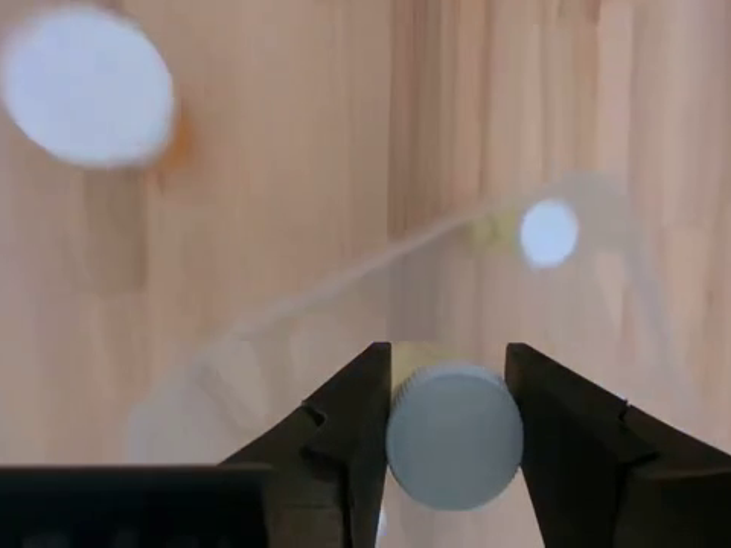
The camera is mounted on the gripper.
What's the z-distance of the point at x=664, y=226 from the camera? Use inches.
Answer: 11.8
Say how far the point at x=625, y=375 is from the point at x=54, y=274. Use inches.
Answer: 12.6
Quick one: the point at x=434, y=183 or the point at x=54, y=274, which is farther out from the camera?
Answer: point at x=434, y=183
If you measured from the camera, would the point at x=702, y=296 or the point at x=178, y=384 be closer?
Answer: point at x=178, y=384
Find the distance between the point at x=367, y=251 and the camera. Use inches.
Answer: 10.2
